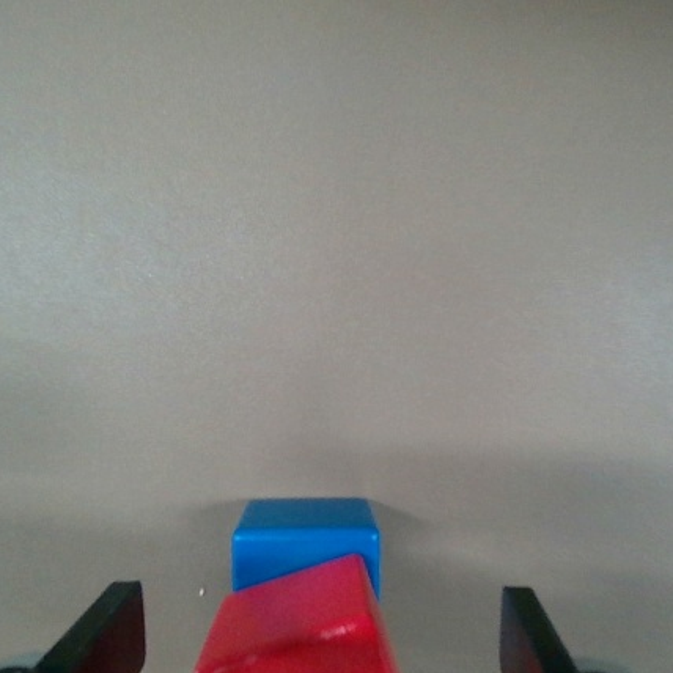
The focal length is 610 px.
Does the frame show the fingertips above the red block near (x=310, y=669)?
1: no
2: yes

2

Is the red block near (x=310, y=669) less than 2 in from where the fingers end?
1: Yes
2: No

1

